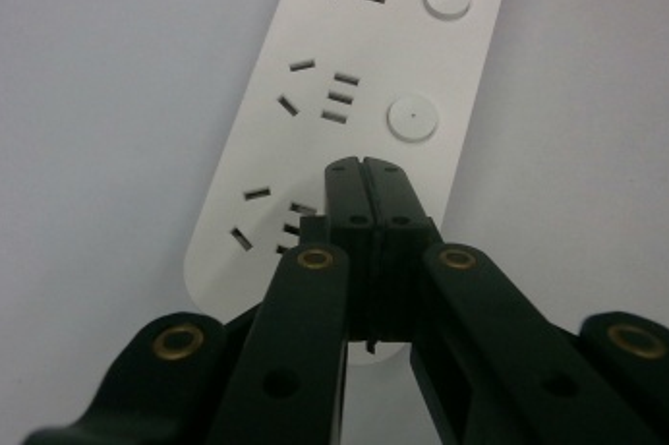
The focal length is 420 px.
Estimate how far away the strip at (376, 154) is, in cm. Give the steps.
Physical size: about 6.8 cm
Opposite edges: (238, 109), (453, 180)
Apparent size = sqrt((453 - 238)^2 + (180 - 109)^2) = 226 px
Distance from the camera = focal length * physical size / apparent size = 420 * 6.8 / 226 = 12.6 cm
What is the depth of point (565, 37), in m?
0.162
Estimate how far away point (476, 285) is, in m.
0.069
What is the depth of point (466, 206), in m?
0.149
